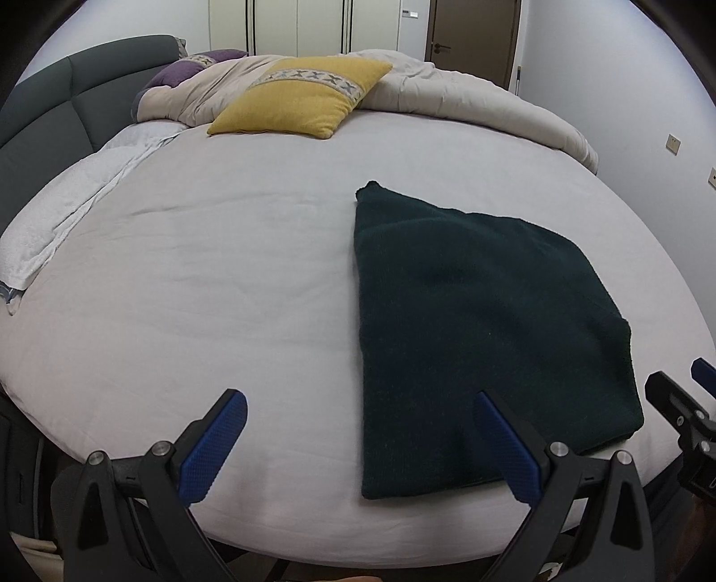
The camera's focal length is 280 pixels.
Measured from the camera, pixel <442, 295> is 0.17 metres away.
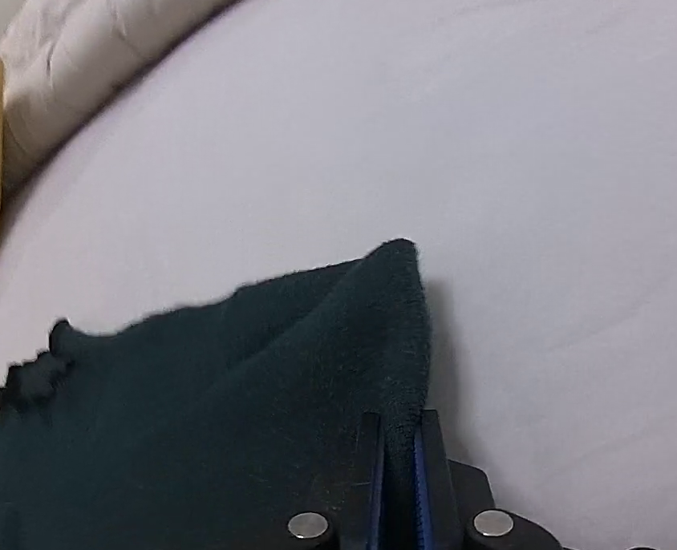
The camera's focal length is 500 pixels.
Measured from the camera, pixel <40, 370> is 0.30 metres away.
